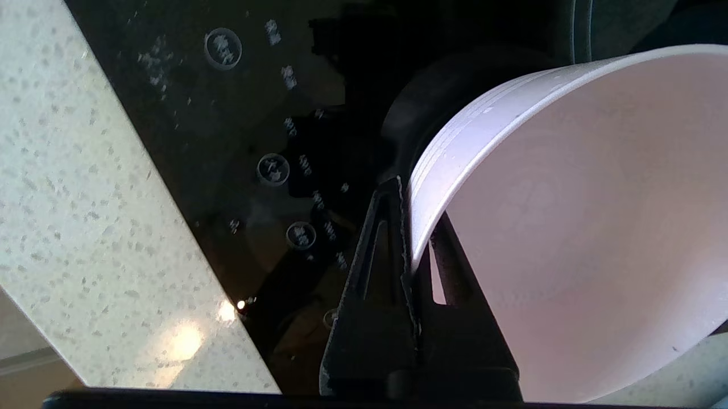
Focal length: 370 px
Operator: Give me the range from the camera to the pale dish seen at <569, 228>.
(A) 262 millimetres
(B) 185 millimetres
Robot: (B)
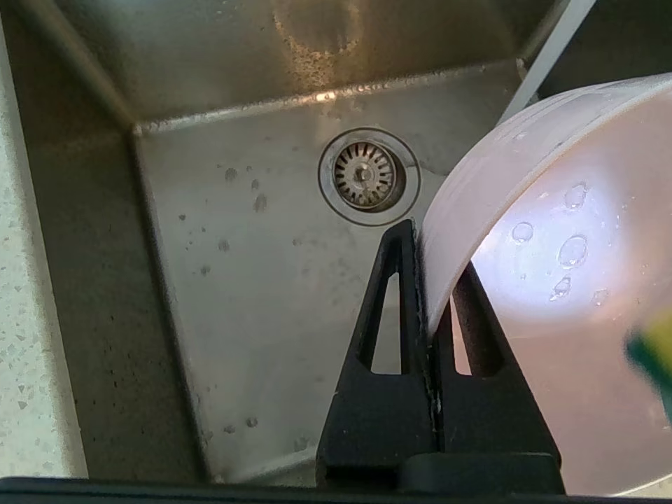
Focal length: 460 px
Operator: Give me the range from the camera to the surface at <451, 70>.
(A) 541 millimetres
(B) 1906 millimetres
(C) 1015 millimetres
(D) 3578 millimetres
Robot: (A)
